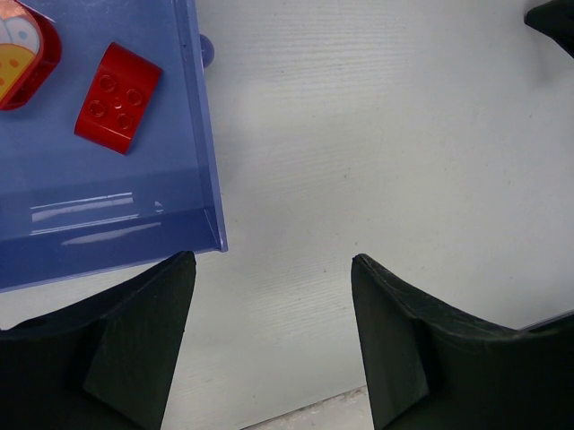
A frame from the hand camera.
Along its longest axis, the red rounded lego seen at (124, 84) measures 2.3 inches.
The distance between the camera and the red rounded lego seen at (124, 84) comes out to 8.0 inches.
